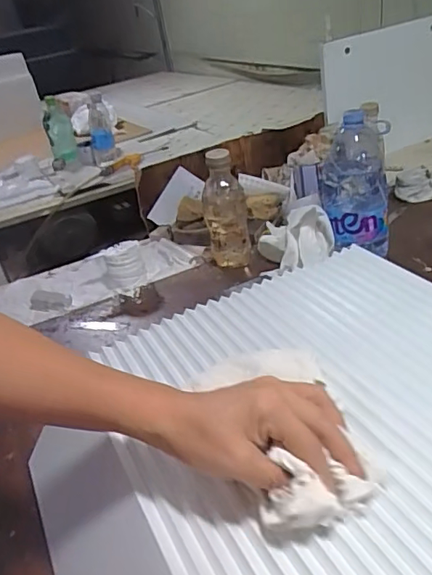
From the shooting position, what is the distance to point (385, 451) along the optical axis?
407 mm

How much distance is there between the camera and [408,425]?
1.397 feet

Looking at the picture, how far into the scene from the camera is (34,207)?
65.62 inches

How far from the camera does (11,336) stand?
0.40m

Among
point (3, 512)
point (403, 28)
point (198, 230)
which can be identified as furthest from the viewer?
point (403, 28)

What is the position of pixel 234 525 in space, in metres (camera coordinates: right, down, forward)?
(0.013, 0.171, 0.382)

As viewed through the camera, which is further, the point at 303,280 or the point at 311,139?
the point at 311,139

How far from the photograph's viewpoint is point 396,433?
0.42m

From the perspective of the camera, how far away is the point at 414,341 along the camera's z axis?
514mm

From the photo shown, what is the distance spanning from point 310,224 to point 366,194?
111 millimetres

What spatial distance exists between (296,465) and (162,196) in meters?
0.98

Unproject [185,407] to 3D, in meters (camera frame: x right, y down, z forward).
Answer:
(-0.021, 0.085, 0.375)

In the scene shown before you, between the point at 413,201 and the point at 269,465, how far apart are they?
883 mm

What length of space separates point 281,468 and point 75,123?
8.810 feet

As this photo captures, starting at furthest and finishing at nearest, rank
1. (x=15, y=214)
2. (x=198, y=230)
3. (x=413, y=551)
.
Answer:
(x=15, y=214) → (x=198, y=230) → (x=413, y=551)

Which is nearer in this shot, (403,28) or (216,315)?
(216,315)

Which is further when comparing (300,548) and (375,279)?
(375,279)

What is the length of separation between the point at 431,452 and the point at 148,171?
0.99 metres

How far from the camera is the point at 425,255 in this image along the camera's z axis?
0.92 metres

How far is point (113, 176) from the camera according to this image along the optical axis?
5.728 feet

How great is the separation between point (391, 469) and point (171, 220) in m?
0.89

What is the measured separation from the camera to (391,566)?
13.42 inches

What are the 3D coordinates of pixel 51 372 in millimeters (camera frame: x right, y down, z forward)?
(-118, 61, 386)
